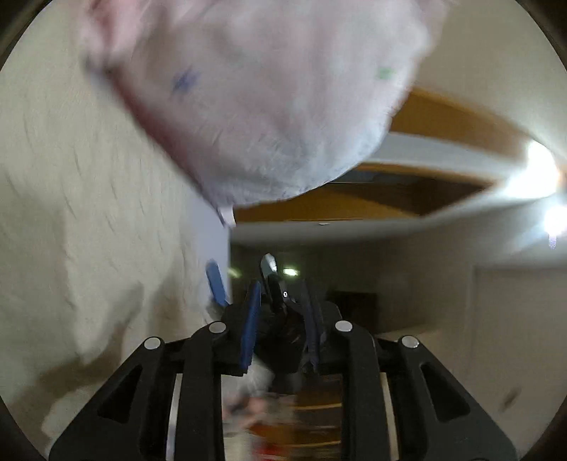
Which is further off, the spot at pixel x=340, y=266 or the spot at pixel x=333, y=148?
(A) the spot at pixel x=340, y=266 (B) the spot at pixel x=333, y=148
(A)
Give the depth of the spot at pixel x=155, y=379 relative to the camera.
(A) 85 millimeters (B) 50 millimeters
(B)
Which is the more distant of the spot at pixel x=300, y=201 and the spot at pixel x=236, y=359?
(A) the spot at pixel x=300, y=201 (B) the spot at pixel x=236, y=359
(A)
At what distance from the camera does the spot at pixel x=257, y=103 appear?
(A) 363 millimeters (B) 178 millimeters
(B)
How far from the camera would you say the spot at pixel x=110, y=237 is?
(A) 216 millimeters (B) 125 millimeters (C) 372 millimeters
(B)
